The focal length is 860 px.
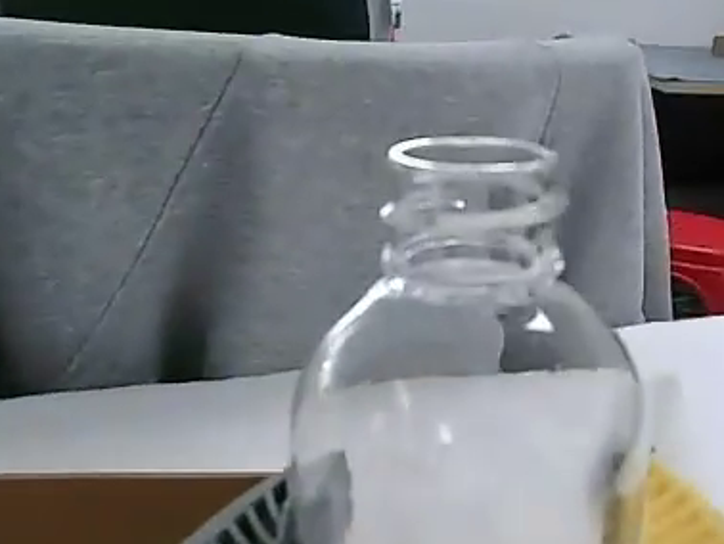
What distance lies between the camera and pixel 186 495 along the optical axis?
34.0cm

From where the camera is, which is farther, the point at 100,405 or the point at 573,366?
the point at 100,405

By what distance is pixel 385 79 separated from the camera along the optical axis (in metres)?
0.475

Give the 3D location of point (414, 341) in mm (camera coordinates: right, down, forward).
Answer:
(6, 8, 96)

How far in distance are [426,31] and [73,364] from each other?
1796mm

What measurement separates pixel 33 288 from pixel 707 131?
187.4cm

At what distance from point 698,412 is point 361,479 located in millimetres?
430

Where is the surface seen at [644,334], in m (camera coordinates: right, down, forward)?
(0.192, 0.042, 0.573)

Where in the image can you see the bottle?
[466,466]

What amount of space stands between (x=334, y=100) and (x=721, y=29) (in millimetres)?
2247

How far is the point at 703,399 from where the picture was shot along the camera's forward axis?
1.616ft

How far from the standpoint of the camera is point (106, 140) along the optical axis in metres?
0.457

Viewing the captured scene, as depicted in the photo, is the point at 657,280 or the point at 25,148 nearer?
the point at 25,148

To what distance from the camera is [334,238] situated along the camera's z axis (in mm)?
498

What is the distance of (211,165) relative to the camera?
0.471 meters

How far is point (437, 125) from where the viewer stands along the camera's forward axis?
0.493 metres

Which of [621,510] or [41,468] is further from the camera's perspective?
[41,468]

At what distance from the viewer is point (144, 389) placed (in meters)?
0.494
